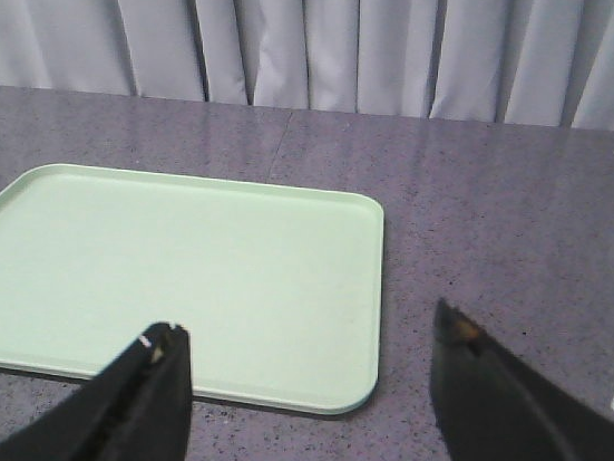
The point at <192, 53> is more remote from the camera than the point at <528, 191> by 0.186 metres.
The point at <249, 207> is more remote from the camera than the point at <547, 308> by 0.111 metres.
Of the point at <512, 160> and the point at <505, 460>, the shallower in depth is the point at <505, 460>.
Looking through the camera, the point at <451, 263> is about 0.481 metres away.
